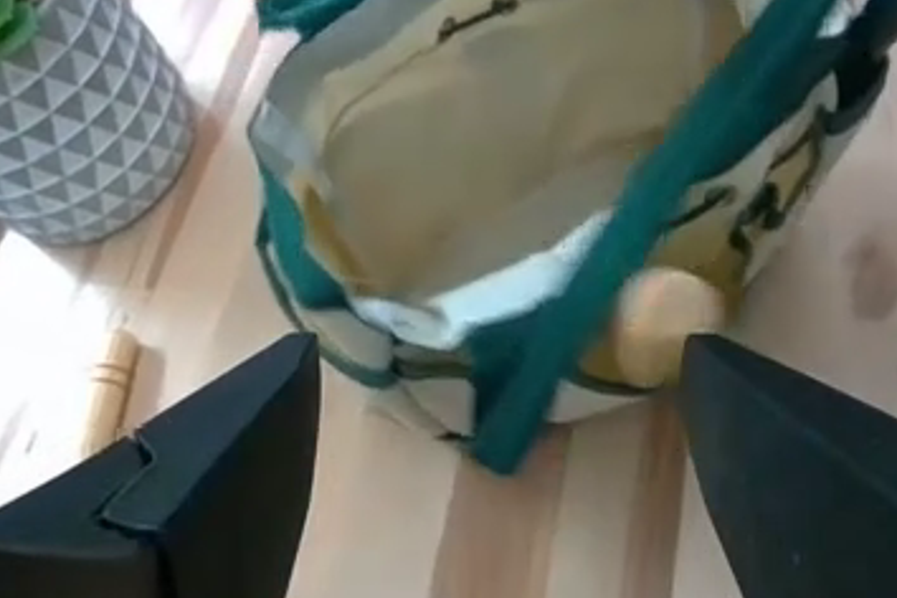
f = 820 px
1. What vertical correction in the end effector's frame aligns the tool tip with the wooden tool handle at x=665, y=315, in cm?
down 3.4 cm
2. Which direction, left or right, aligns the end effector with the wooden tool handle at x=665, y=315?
right
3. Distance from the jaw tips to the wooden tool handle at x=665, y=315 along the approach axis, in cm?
about 9.5 cm
